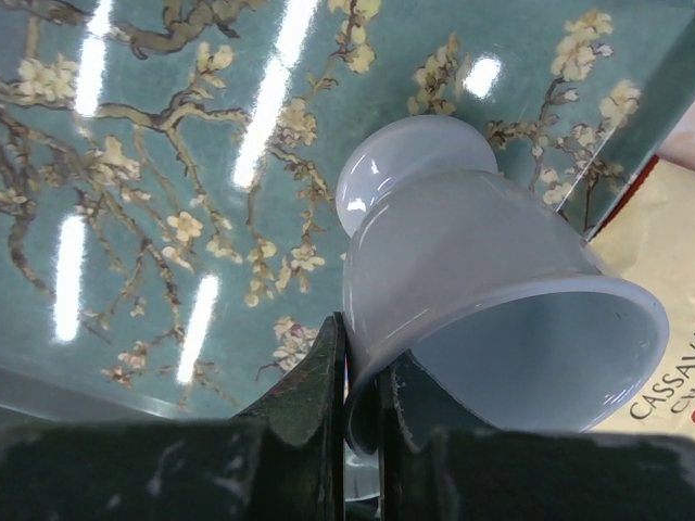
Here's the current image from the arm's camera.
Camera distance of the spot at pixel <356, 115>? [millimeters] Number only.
191

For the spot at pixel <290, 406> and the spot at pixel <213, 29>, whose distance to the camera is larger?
spot at pixel <213, 29>

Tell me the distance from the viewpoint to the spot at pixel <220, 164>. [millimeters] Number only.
207

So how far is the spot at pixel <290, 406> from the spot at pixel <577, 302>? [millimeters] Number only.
102

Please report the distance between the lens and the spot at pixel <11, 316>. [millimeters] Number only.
264

